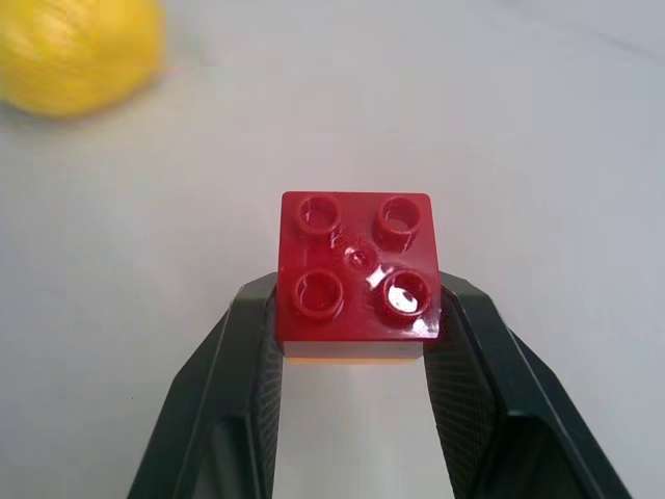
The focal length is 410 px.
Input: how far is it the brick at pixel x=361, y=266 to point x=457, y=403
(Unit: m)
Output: 0.030 metres
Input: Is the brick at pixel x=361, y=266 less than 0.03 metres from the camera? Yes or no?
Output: no
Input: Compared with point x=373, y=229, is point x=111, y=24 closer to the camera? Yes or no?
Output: no
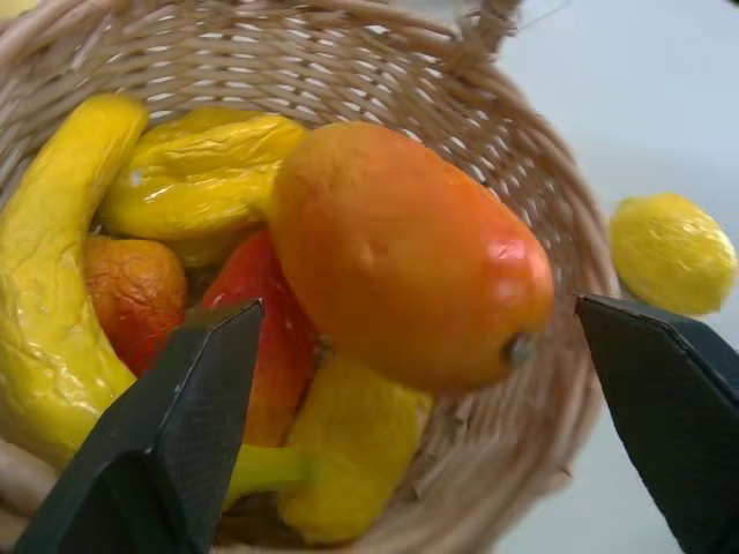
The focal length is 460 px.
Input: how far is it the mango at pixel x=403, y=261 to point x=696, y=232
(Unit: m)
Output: 0.234 metres
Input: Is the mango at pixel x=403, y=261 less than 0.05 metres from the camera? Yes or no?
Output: no
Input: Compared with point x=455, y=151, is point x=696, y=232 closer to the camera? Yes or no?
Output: no
